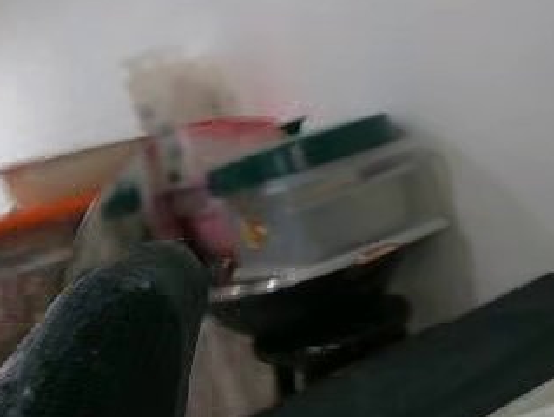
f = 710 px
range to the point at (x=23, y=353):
7.3 cm.
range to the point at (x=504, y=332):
80.3 cm.
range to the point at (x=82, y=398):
6.8 cm.
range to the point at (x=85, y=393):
6.9 cm.
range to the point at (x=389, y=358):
83.9 cm.
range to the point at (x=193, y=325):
9.5 cm.
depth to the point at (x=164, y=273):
8.7 cm.
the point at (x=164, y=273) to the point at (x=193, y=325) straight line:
1.1 cm.
